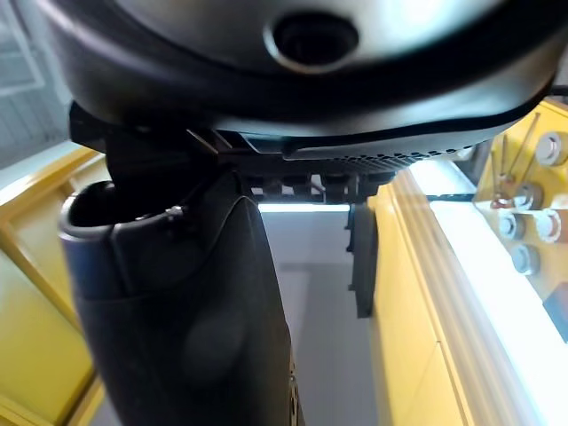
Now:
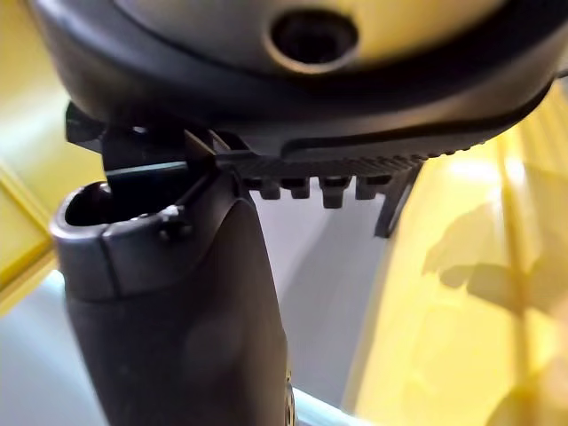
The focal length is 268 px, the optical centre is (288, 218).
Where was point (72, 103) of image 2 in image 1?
on the gripper
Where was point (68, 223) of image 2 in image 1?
on the gripper
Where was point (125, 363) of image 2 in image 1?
on the gripper
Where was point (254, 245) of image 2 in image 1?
on the gripper
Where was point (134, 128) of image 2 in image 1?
on the gripper
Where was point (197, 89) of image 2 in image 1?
on the gripper
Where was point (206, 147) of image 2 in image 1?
on the gripper
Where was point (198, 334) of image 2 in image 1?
on the gripper
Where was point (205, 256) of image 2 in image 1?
on the gripper
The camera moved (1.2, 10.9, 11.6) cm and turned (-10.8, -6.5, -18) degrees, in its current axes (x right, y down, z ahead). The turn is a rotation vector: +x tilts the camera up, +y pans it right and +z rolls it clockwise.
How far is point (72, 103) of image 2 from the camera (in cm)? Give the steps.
In image 1: it moves with the camera, so can't triangulate
Estimated depth ≈ 6.7 cm
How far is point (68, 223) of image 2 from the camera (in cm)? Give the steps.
In image 1: it moves with the camera, so can't triangulate
Estimated depth ≈ 5.0 cm
